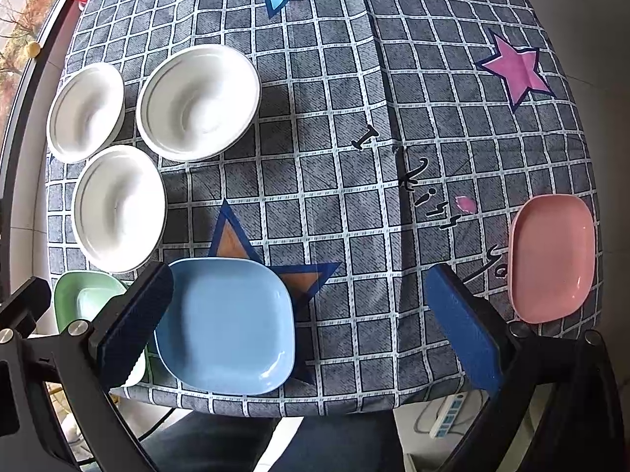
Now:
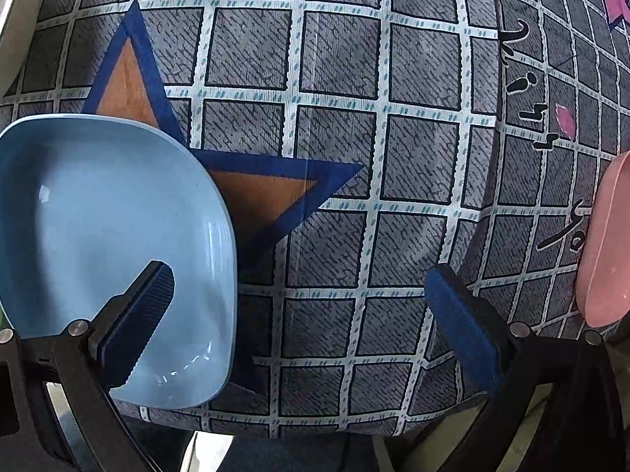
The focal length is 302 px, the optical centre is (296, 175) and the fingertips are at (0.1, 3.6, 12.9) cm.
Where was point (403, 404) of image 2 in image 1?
[394, 384]
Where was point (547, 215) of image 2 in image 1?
[463, 262]
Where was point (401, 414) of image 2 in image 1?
[395, 391]
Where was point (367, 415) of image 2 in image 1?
[373, 391]
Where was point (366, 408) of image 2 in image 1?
[372, 388]
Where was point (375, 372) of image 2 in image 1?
[372, 364]
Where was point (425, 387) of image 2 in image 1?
[403, 370]
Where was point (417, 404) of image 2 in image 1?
[401, 381]
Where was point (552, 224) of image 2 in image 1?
[470, 266]
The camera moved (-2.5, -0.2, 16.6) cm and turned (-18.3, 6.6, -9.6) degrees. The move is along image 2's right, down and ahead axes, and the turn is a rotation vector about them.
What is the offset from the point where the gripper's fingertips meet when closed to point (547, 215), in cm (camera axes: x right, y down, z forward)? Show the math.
In image 1: (463, 262)
Lens distortion: too large to triangulate
Depth by eye ~ 13.4 cm
Right of the camera ~ 15.2 cm
Down from the camera ~ 2.4 cm
From the fingertips = (right, down, depth) - fingertips = (15.2, 2.4, 13.4) - (0.1, 3.6, 12.9) = (15.1, -1.2, 0.5) cm
Between the fingers? no
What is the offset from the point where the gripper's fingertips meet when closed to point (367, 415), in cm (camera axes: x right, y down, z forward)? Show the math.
In image 1: (373, 391)
Lens distortion: too large to triangulate
Depth by eye ~ 13.5 cm
Right of the camera ~ 4.3 cm
Down from the camera ~ 14.4 cm
From the fingertips = (right, down, depth) - fingertips = (4.3, 14.4, 13.5) - (0.1, 3.6, 12.9) = (4.2, 10.8, 0.6) cm
Between the fingers? no
